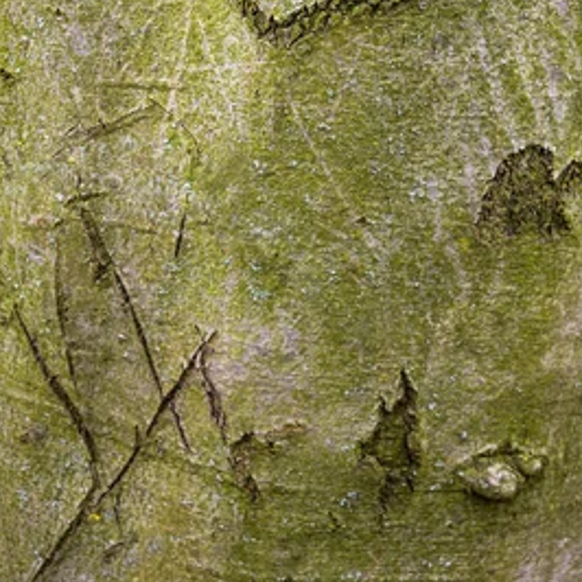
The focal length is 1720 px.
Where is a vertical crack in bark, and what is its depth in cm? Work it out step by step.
Location: (224, 427)
Opposite edges: (202, 346), (254, 499)
Span in the image = √((254 - 202)² + (499 - 346)²) = 162 px
True span ≈ 5.4 cm
Distance = focal length × true span / span in the image = 1720 × 5.4 / 162 = 57.3 cm
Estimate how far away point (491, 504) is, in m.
0.59
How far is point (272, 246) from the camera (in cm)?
55.9
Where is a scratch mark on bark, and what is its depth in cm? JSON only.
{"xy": [123, 471], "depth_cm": 57.5}
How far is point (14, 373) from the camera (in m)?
0.57
